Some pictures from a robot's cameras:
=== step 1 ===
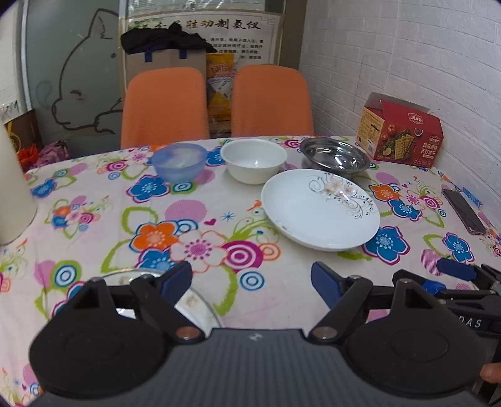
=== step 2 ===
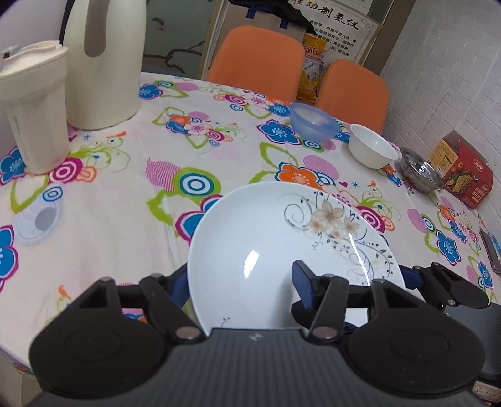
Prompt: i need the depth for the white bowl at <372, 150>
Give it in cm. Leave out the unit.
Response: 37.5

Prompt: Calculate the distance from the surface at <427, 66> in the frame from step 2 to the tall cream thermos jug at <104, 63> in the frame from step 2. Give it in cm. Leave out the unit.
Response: 132.4

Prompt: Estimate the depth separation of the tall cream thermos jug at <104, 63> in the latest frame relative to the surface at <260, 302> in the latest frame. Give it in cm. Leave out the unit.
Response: 5.9

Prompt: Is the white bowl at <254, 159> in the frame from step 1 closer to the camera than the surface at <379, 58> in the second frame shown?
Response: yes

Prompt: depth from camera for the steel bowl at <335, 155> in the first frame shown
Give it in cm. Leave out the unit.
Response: 47.1

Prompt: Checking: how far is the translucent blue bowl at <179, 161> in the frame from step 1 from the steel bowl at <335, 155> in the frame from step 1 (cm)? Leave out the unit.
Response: 32.2

